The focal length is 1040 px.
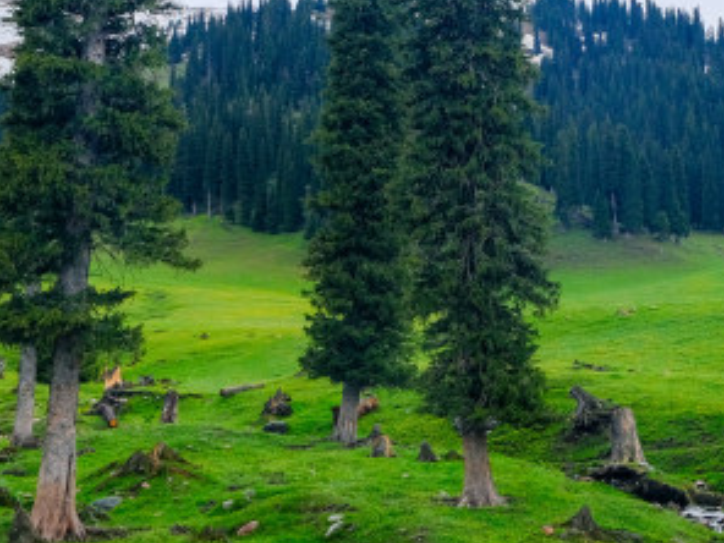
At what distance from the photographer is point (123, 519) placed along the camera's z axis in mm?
33579

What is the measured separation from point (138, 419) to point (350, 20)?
2509 centimetres

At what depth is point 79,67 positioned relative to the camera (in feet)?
91.1

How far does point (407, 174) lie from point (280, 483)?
1159 centimetres

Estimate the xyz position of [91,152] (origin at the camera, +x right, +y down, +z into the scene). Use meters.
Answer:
(-7.19, -3.34, 29.64)

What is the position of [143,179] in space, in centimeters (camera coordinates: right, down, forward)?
(-588, -263, 2987)

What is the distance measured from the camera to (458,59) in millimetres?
31738

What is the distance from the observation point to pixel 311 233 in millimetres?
46588

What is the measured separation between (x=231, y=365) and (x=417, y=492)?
4193 centimetres

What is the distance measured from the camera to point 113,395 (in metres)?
64.2

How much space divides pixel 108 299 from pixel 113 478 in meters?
11.4

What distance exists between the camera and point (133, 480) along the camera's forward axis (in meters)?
37.7

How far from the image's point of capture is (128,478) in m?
38.0

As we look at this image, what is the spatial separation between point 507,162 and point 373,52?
15670mm

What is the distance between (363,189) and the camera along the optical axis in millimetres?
45219

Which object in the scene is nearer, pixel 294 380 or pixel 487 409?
pixel 487 409

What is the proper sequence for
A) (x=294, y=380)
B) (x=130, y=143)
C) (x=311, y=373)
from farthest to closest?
1. (x=294, y=380)
2. (x=311, y=373)
3. (x=130, y=143)

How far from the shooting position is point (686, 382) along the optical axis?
55.3 meters

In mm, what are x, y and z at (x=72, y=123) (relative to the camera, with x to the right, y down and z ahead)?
(-7728, -4135, 29628)

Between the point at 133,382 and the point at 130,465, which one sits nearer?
the point at 130,465

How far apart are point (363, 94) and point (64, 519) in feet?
75.7

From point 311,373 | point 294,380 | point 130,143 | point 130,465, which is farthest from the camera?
point 294,380
